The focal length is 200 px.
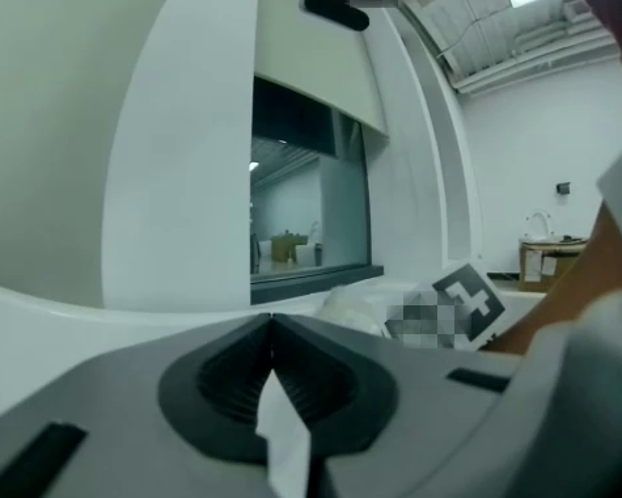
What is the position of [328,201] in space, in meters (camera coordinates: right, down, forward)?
(0.111, -0.297, 1.218)

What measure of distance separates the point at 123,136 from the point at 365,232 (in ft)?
3.568

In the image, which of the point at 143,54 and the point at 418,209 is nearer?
the point at 143,54

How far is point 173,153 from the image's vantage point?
0.695ft

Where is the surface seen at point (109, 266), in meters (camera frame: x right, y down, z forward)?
(-0.246, 0.034, 0.172)

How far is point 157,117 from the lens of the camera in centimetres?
18.8

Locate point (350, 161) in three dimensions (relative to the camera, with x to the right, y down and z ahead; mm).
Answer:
(250, -515, 1117)

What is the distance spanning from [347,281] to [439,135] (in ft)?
5.693

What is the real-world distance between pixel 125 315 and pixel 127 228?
0.108m

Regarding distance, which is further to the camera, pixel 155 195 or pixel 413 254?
pixel 413 254

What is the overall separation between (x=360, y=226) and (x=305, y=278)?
517mm

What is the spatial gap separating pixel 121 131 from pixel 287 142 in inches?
29.40

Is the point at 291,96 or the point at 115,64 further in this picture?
the point at 291,96

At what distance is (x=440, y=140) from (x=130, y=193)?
2.204 meters

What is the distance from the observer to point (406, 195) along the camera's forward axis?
2.993 feet

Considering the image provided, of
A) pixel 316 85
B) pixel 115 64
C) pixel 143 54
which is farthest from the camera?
pixel 316 85

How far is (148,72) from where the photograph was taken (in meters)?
0.161

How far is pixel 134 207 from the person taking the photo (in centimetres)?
18.7

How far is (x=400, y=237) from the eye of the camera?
94.9cm

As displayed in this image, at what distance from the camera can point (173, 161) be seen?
0.701 ft

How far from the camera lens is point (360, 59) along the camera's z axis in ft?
2.680

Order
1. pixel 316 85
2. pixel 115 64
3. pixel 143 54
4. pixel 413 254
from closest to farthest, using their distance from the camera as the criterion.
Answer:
pixel 143 54 < pixel 115 64 < pixel 316 85 < pixel 413 254

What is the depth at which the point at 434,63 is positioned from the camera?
1517 mm
